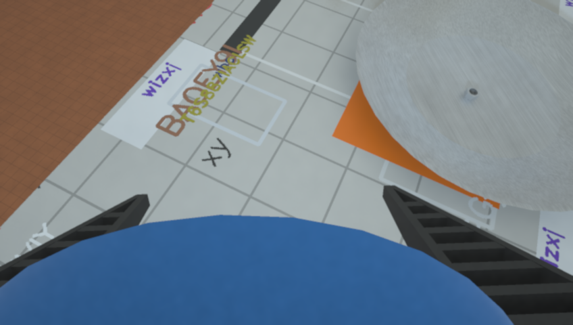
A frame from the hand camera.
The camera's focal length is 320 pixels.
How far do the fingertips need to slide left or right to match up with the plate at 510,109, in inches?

Right by 7.6 in.

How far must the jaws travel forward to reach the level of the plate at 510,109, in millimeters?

162 mm.

